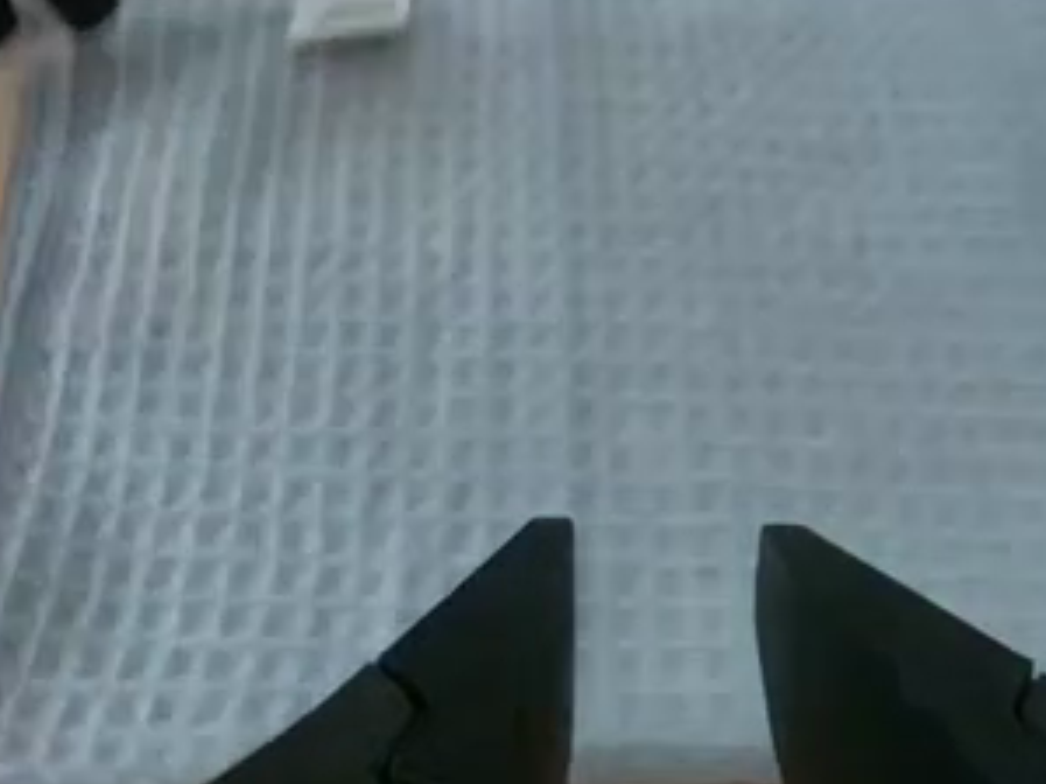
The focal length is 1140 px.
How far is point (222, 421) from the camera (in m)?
0.19
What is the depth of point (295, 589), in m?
0.18
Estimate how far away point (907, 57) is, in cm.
24.1
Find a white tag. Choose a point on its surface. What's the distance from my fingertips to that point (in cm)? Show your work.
Where the fingertips would meet: at (678, 596), depth ≈ 11.0 cm
White tag: at (351, 12), depth ≈ 24.3 cm
Forward = object depth − fingertip depth = 24.3 − 11.0 = 13.3 cm
Right of the fingertips ≈ -5.8 cm
Down from the fingertips ≈ -10.2 cm
Straight-line distance = √(forward² + right² + down²) = √(13.3² + (-5.8)² + (-10.2)²) = 17.7 cm
